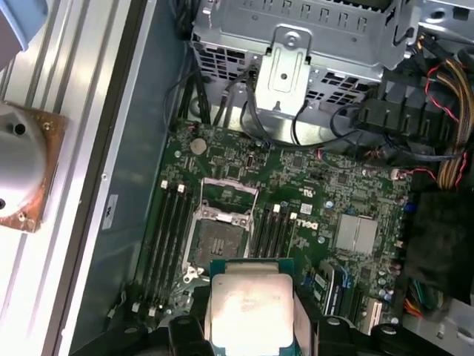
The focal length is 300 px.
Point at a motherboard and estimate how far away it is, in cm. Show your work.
Position in the image: (235, 196)
Edge pixels: (150, 218), (398, 235)
Size in pixels = √((398 − 150)² + (235 − 218)²) = 249 px
Real size ≈ 30.4 cm
Distance from the camera = focal length × real size / size in pixels = 300 × 30.4 / 249 = 36.6 cm
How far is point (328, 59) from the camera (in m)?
0.287
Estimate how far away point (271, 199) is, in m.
0.360
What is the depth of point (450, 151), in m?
0.284
